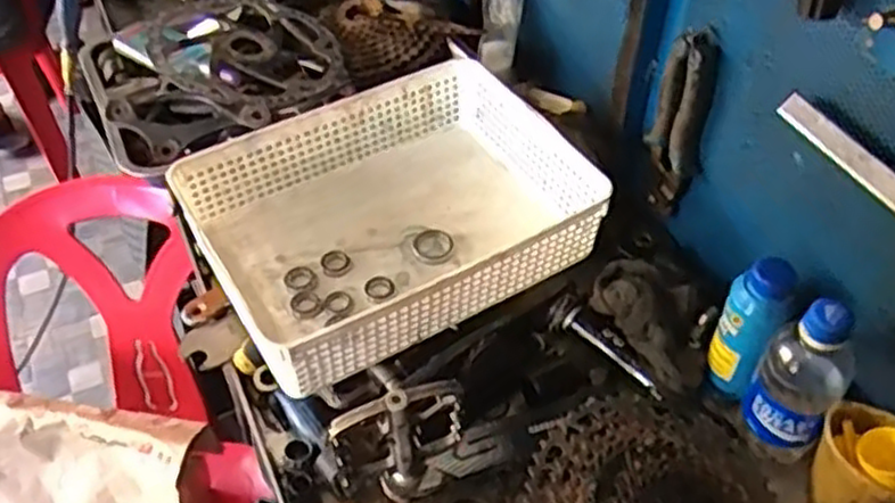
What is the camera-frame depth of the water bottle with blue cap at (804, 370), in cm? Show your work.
Edge pixels: (845, 306), (755, 450)
Physical size across the line of sight: about 12.9 cm
Size in the image = sqrt((845 - 755)^2 + (450 - 306)^2) = 170 px
Focal length: about 820 px
Depth = focal length * physical size / size in the image = 820 * 12.9 / 170 = 62.2 cm
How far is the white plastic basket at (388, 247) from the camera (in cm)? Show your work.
Edge pixels: (223, 292), (555, 127)
Physical size across the line of sight: about 34.1 cm
Size in the image = sqrt((555 - 223)^2 + (292 - 127)^2) = 371 px
Depth = focal length * physical size / size in the image = 820 * 34.1 / 371 = 75.4 cm
